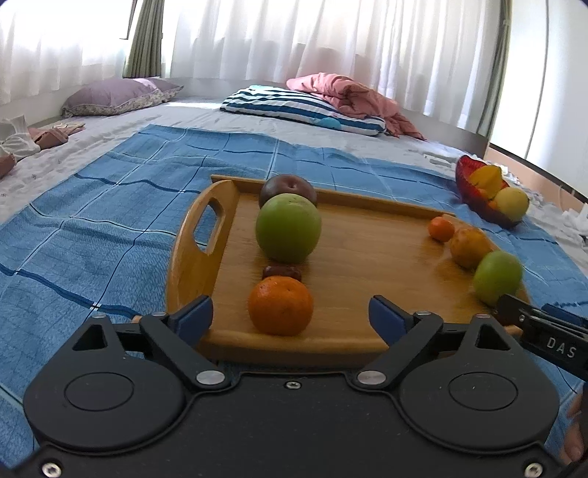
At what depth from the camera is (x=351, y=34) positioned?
130.6 centimetres

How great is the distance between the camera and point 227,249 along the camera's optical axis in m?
0.25

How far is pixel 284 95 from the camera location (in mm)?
1110

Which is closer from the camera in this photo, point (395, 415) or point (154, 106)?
point (395, 415)

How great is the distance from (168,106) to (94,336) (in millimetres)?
1346

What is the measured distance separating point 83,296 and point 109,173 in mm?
261

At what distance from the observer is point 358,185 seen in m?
0.47

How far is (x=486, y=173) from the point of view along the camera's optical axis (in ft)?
1.70

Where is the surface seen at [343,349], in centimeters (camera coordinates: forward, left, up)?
(15.5, -3.1, -7.2)

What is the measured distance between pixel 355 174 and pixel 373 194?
91mm

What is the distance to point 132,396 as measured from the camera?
0.05 metres

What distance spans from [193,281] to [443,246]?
305mm

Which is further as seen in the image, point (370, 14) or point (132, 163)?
point (370, 14)

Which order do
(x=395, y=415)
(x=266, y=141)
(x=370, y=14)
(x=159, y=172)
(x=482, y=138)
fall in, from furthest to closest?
(x=482, y=138), (x=370, y=14), (x=266, y=141), (x=159, y=172), (x=395, y=415)

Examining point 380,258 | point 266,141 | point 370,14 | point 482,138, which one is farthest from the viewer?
point 482,138

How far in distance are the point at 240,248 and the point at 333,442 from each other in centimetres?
22.4

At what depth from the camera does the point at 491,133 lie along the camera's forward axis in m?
1.40

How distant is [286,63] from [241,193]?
4.658 ft

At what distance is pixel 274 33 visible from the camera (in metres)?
1.31

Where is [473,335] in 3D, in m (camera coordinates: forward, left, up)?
(0.072, -0.060, -0.034)

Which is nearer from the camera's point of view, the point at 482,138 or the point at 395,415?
the point at 395,415

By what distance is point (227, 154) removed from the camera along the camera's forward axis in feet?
1.63

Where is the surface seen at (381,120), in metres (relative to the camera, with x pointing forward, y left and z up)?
(1.084, -0.388, 0.485)
